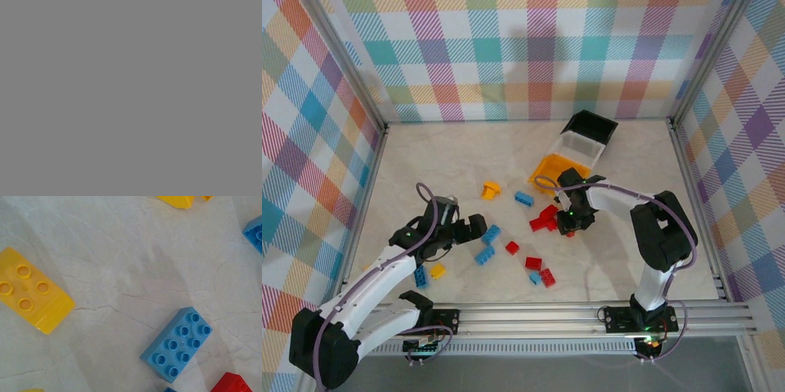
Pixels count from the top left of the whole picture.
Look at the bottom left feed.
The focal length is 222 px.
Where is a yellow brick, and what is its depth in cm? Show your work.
Position in the image: (27, 290)
Endpoints: (10, 308), (41, 271)
Apparent span = √((41 - 10)² + (308 - 271)²) = 48 px
True span ≈ 3.1 cm
Depth = focal length × true span / apparent span = 222 × 3.1 / 48 = 14.3 cm
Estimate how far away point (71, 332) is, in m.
0.177
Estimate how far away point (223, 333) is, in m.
0.234
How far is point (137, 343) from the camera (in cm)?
19.8
